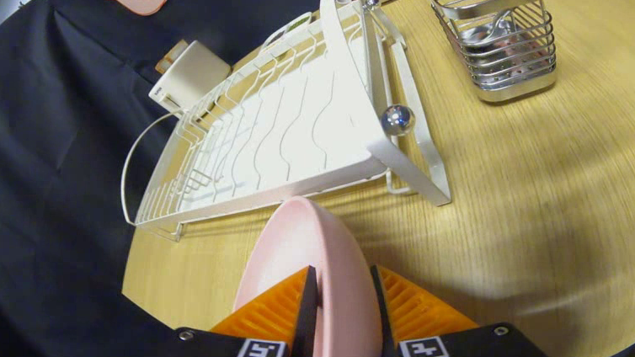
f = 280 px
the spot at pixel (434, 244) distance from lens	0.18 metres
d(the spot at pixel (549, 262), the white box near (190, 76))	0.77 metres
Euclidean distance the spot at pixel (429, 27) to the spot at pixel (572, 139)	0.26 metres
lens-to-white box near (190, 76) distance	0.61 metres
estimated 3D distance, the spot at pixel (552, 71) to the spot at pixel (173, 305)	0.58 metres
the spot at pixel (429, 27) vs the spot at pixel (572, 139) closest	The spot at pixel (572, 139)
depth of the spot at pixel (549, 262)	0.12 metres
